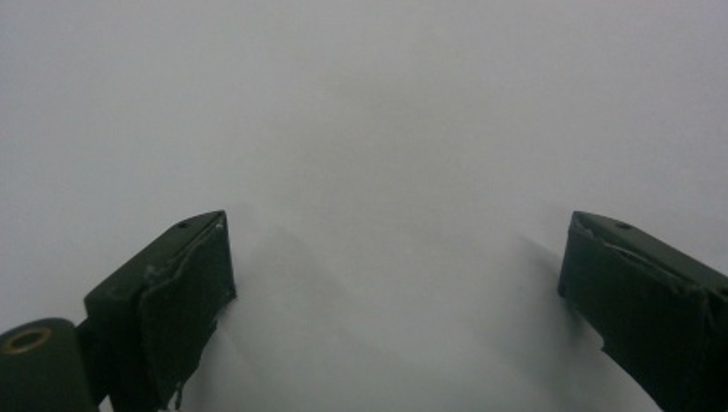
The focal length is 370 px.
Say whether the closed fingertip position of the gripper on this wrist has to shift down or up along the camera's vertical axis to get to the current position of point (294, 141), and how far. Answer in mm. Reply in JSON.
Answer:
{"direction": "up", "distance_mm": 30}

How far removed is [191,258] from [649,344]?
87 mm

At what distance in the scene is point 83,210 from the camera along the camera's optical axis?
12.4cm

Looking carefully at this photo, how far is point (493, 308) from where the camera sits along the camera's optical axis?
0.115 m

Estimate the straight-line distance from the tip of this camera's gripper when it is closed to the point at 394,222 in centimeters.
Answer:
1.3

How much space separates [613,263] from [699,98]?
11.7cm

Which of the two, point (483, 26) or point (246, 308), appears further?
point (483, 26)

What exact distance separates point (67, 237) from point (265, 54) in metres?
0.096

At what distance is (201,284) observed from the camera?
0.258 ft

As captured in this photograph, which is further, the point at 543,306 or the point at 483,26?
the point at 483,26

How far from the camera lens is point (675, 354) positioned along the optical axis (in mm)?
61

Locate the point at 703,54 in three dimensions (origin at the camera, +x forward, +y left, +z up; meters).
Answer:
(0.146, -0.134, 0.060)

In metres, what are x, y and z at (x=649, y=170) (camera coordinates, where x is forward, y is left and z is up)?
(0.131, -0.101, 0.012)

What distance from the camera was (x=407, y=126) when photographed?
138 mm

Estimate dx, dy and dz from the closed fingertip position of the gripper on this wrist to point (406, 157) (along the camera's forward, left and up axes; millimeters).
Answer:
(21, -6, 24)

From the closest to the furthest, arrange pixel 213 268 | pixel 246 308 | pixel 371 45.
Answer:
1. pixel 213 268
2. pixel 246 308
3. pixel 371 45

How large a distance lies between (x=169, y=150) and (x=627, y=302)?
14.1cm

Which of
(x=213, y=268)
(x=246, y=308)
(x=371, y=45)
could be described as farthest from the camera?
(x=371, y=45)

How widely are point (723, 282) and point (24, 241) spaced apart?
17.7 centimetres

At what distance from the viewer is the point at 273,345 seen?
4.30 inches

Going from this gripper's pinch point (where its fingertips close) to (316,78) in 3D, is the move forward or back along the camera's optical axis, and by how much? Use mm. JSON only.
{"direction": "forward", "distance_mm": 33}

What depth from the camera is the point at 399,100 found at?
14.1cm

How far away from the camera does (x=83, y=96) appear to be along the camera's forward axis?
0.143 meters

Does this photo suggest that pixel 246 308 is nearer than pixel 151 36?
Yes

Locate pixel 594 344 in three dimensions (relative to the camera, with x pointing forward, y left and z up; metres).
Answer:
(0.111, -0.069, -0.042)

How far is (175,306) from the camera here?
0.226 ft

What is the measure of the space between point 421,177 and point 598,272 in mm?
65
